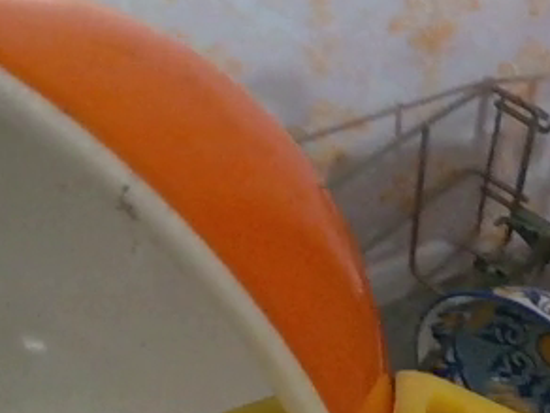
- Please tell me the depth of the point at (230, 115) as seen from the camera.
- 3.0 in
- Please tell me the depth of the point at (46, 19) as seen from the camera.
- 2.7 in
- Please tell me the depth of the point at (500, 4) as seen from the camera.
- 15.8 in
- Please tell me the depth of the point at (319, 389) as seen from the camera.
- 2.7 in
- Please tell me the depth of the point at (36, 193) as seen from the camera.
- 4.7 in
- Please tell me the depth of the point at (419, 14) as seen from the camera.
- 15.1 in
